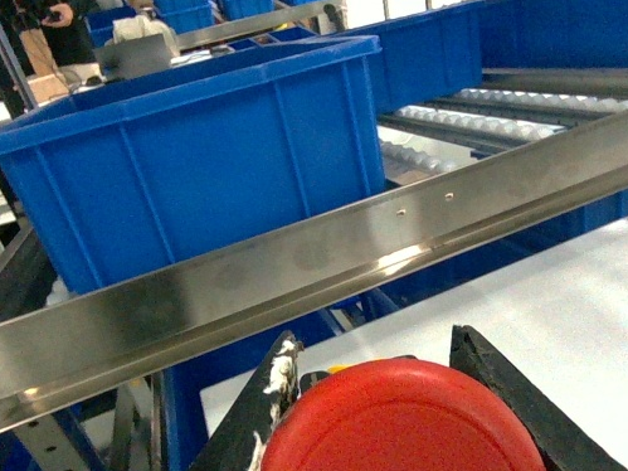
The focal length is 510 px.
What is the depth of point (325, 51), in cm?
45.4
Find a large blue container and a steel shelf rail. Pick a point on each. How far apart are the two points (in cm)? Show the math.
Large blue container: pixel (140, 175), depth ~ 43.4 cm
Steel shelf rail: pixel (34, 364), depth ~ 44.0 cm
Offset across the image ~ 19.0 cm
Depth offset = 44.0 - 43.4 = 0.6 cm
Total distance = sqrt(offset across the image**2 + depth offset**2) = sqrt(19.0**2 + 0.6**2) = 19.0 cm
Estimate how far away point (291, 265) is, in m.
0.496
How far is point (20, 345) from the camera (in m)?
0.429
